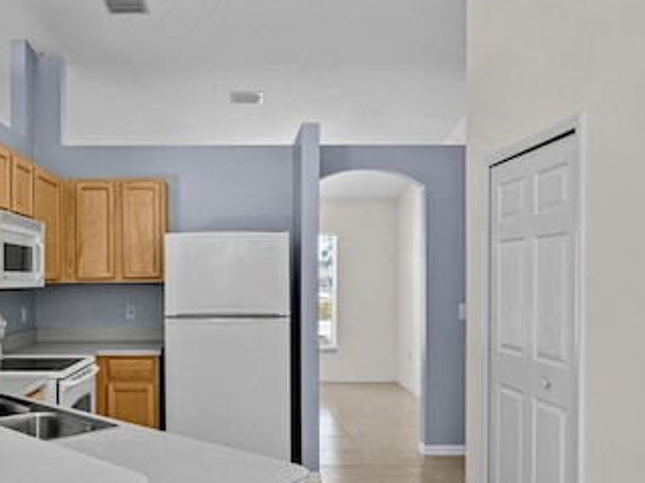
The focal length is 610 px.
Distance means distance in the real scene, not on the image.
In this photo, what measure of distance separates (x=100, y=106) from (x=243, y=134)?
159 cm

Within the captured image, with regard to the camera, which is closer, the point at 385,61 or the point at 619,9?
the point at 619,9

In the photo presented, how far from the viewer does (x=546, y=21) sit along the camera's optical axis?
114 inches

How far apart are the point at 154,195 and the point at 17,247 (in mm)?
1492

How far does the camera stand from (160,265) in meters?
4.42

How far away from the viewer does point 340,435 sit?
5.31m

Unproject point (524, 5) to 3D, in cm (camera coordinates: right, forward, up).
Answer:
(90, 308, 107)

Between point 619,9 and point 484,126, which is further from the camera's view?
point 484,126

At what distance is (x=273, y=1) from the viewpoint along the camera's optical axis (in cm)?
391

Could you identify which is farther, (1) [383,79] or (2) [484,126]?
(1) [383,79]

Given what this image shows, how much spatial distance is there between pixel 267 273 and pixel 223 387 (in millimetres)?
795

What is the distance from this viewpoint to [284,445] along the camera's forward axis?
3.85 metres

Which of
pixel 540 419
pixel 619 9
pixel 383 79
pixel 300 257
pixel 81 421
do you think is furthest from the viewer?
pixel 383 79

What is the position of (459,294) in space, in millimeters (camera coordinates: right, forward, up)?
(1041, 4974, -434)

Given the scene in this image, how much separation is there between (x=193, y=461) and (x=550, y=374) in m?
1.94

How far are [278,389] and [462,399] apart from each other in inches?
66.6

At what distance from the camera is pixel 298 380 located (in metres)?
4.25

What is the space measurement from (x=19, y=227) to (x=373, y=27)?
8.87ft

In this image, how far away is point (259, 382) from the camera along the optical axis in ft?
12.7

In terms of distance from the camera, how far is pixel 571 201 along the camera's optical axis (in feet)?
8.83

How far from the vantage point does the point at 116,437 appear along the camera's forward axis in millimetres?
1511

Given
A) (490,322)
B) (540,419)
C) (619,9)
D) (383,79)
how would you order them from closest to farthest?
(619,9)
(540,419)
(490,322)
(383,79)

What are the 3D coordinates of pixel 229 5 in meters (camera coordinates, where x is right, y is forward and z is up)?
(-0.62, 3.92, 1.48)
